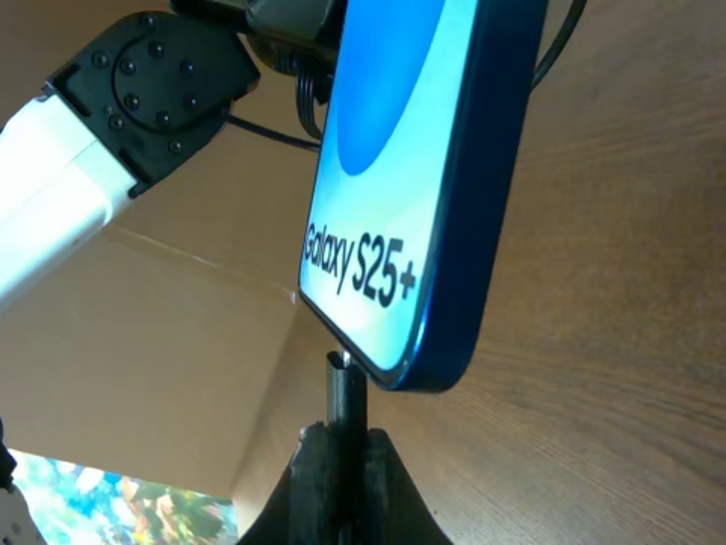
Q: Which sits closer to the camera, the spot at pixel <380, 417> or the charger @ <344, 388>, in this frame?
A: charger @ <344, 388>
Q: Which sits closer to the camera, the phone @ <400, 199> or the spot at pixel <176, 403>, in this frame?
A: phone @ <400, 199>
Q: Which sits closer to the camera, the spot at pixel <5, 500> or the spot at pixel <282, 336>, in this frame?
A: spot at pixel <5, 500>
